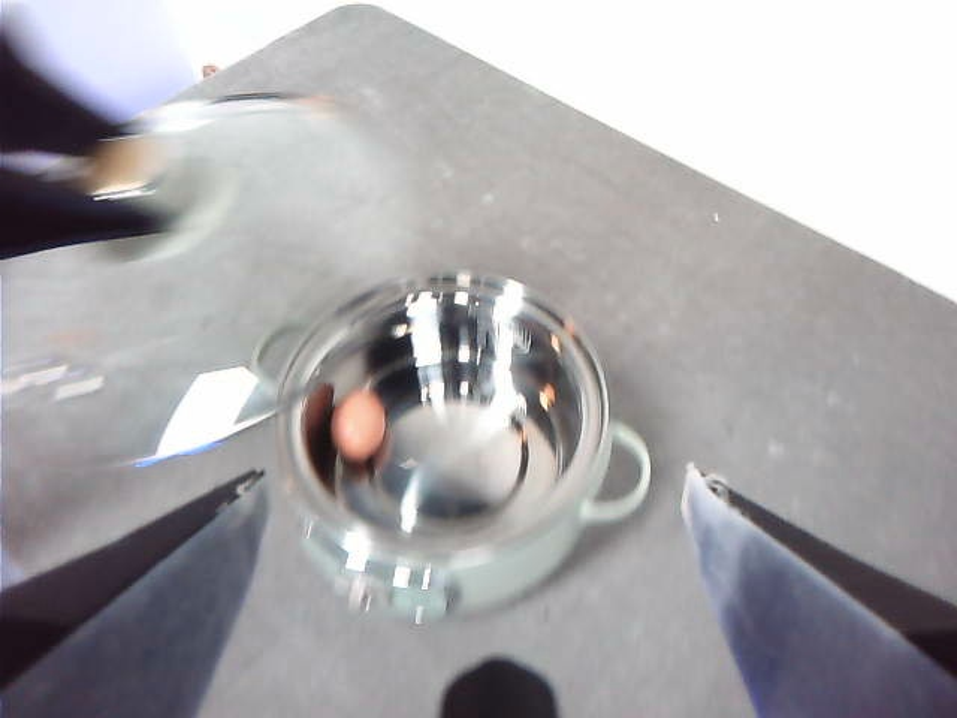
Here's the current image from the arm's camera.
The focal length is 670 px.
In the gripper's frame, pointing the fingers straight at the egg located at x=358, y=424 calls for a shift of 10 cm left and 16 cm down.
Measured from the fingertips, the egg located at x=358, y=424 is 40 cm away.
